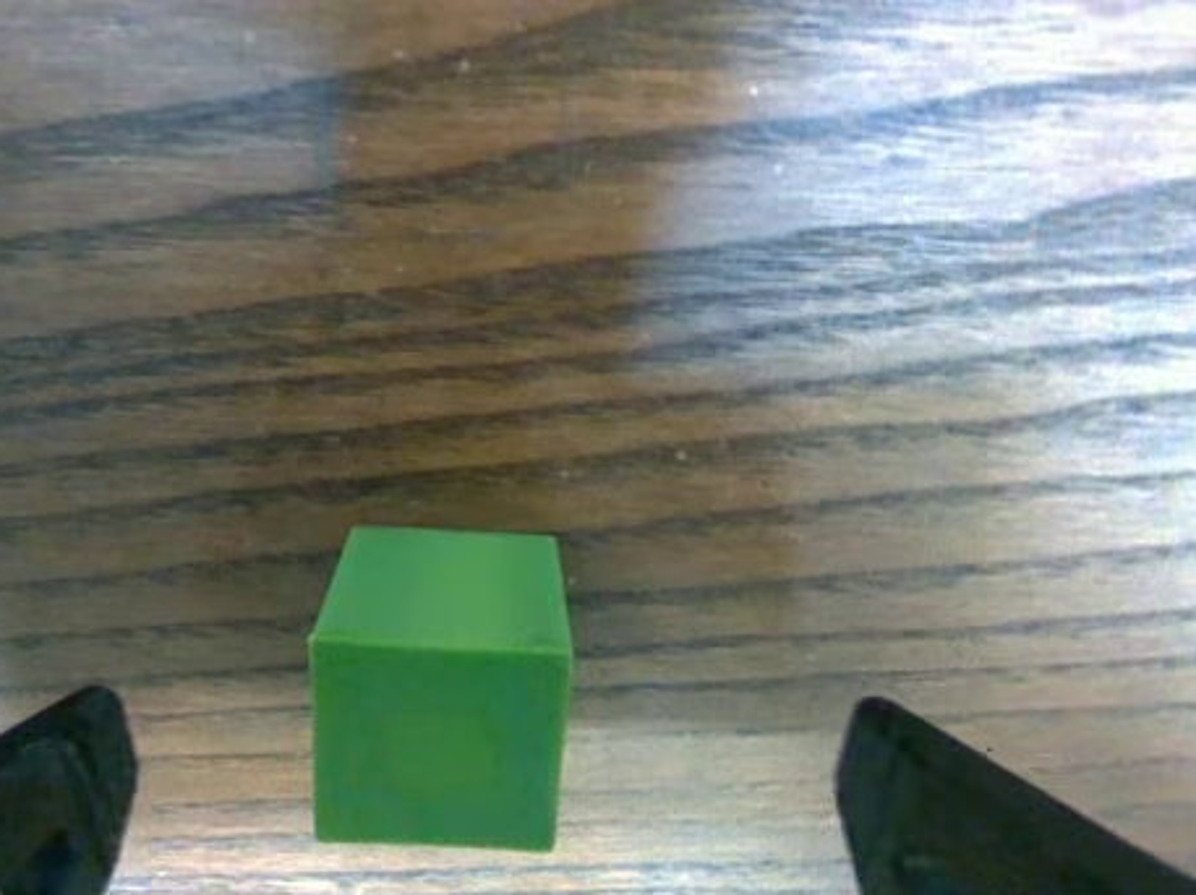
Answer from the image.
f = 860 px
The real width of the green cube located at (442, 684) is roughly 26 mm.
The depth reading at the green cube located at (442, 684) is 84 mm.
